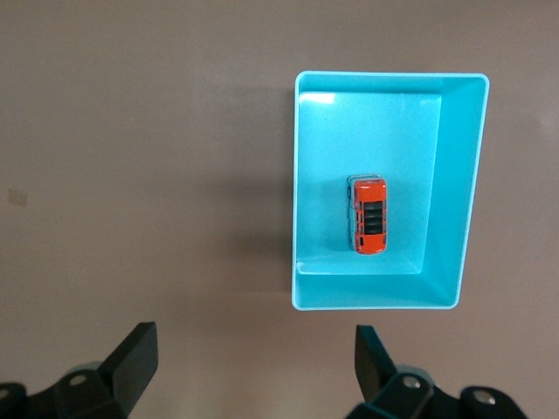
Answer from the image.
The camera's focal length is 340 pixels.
### What distance is the spot at pixel (x=85, y=285) from the camera at?
570 millimetres

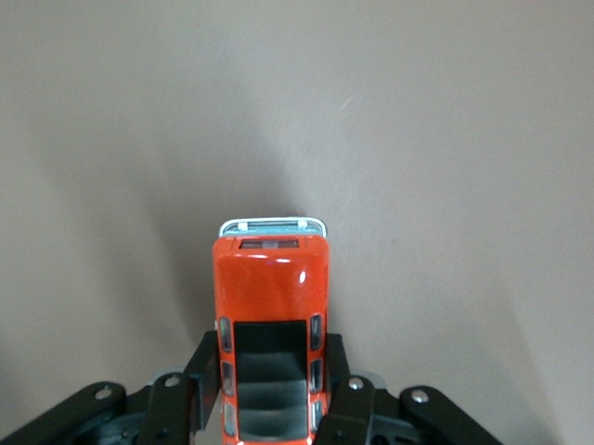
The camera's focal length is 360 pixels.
### What distance is the spot at pixel (x=199, y=293) from the camera at?
204 millimetres

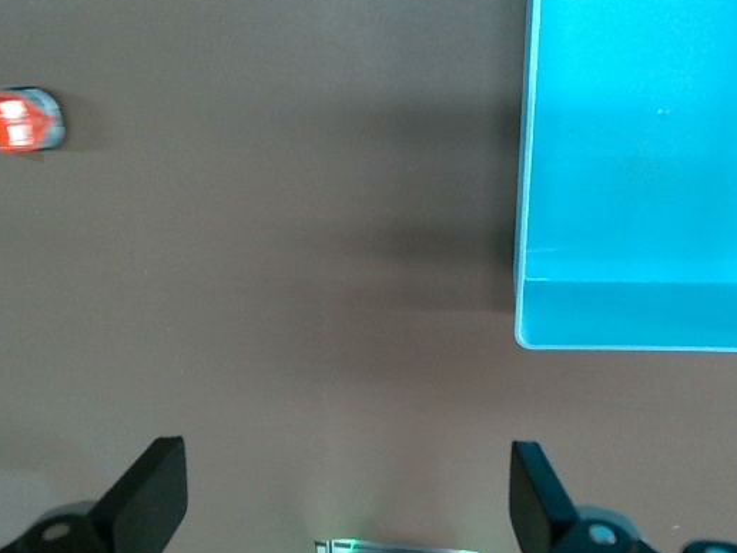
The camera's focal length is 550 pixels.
### What distance is the spot at pixel (x=32, y=215) from the camera at?
541 millimetres

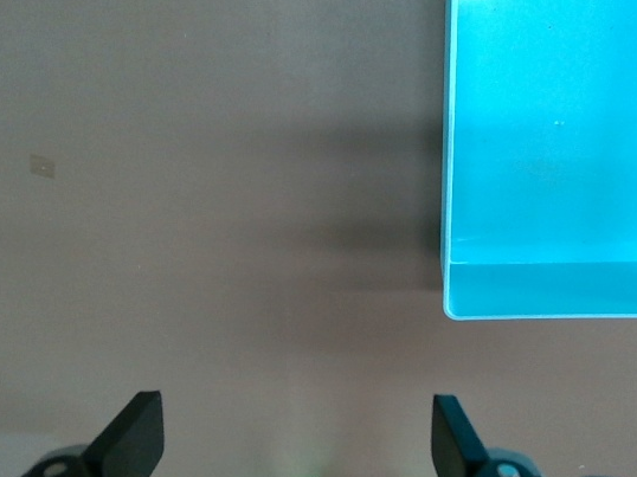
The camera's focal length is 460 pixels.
### What distance is the spot at pixel (x=97, y=116) from the camera at?
494 millimetres

